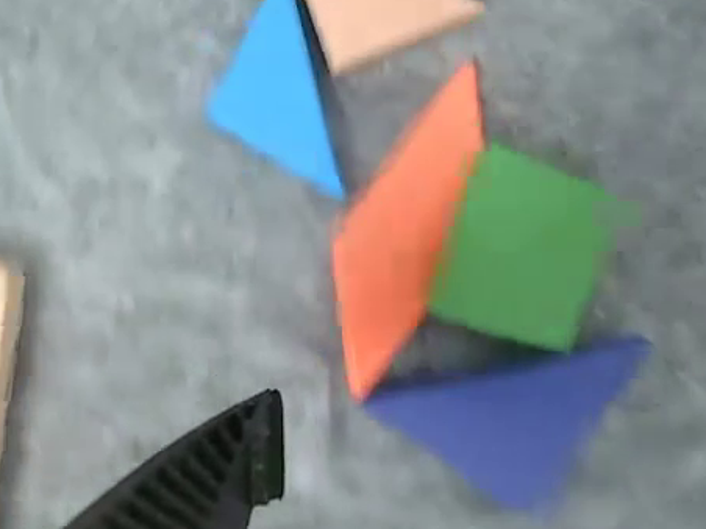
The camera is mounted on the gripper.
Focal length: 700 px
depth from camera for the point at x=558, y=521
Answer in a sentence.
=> Measured from the camera, the point at x=558, y=521 is 0.167 meters away.
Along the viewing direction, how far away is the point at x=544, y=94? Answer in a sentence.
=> In camera coordinates, the point at x=544, y=94 has a depth of 0.159 meters.
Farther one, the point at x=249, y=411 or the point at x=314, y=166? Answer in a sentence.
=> Of the point at x=249, y=411 and the point at x=314, y=166, the one sitting further away is the point at x=314, y=166.
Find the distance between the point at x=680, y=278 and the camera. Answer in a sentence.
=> The photo places the point at x=680, y=278 at a depth of 0.163 meters.
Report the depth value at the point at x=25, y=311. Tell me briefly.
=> The point at x=25, y=311 is at a depth of 0.159 meters.
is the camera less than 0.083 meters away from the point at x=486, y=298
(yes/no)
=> no
